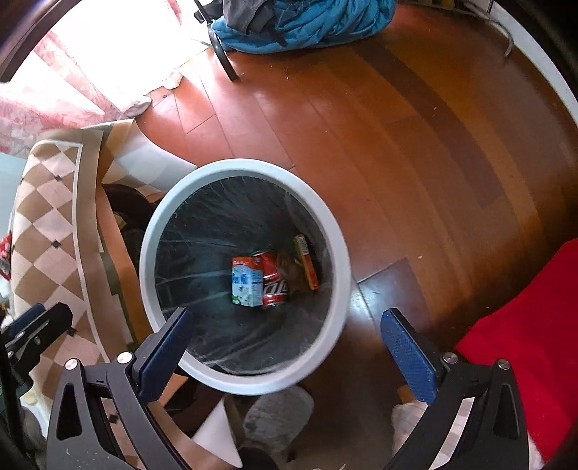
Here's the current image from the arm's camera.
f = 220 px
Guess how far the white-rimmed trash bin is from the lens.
Roughly 305 millimetres from the viewpoint.
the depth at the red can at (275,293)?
It's 404 millimetres away.
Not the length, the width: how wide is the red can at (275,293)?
49 millimetres wide.
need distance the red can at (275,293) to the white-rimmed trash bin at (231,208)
They're about 181 millimetres apart.
